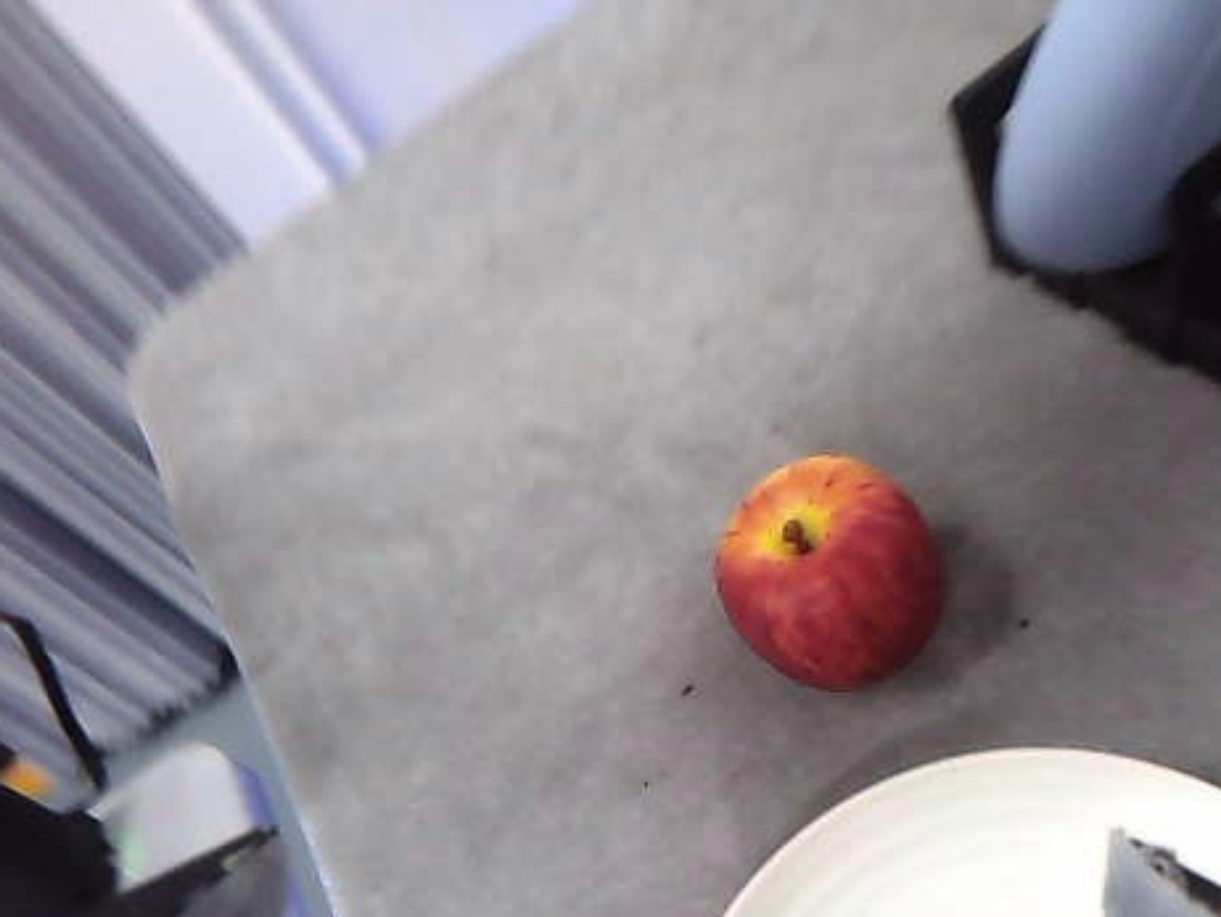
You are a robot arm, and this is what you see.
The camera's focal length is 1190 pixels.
I'm about to grab the apple. How wide is it (m)? Leave out the unit.
Answer:
0.074
